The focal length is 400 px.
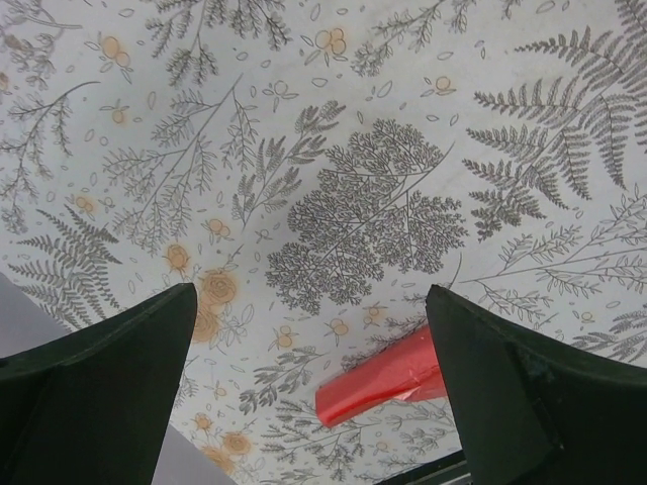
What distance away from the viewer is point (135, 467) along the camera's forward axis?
10.2 cm

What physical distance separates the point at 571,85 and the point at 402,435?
283 mm

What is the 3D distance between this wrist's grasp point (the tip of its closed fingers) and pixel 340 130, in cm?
13.0

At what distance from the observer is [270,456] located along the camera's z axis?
0.376m

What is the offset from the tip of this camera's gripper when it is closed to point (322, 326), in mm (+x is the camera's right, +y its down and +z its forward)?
(7, 44, 155)

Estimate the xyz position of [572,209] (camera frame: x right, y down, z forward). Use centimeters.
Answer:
(15.4, -2.2, 23.6)

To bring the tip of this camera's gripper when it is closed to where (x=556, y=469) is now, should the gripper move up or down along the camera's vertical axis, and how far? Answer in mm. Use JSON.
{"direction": "down", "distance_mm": 24}

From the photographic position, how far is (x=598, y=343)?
266mm

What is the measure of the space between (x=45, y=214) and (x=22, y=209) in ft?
0.070

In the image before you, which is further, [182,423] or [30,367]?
[182,423]

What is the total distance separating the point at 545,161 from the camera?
0.228m

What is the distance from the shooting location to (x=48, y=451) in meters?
0.069

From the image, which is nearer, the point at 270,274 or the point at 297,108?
the point at 297,108

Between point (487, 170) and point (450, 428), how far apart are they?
0.212 meters

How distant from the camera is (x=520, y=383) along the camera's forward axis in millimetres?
84

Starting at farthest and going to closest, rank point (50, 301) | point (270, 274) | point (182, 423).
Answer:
point (182, 423), point (50, 301), point (270, 274)

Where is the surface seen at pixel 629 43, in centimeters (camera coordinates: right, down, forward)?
(15.9, -10.2, 19.9)

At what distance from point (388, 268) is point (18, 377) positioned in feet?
0.764

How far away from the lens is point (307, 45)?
0.228 meters

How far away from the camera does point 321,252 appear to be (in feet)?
0.914

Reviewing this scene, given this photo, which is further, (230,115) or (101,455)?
(230,115)

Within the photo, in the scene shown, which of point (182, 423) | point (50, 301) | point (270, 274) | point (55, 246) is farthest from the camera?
point (182, 423)

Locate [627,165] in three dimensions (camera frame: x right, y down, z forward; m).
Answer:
(0.176, -0.046, 0.221)

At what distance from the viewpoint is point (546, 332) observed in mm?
271

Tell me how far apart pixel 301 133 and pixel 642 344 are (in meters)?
0.264

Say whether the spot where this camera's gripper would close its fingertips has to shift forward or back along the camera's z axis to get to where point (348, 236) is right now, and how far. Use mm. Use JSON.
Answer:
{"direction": "forward", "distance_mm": 121}
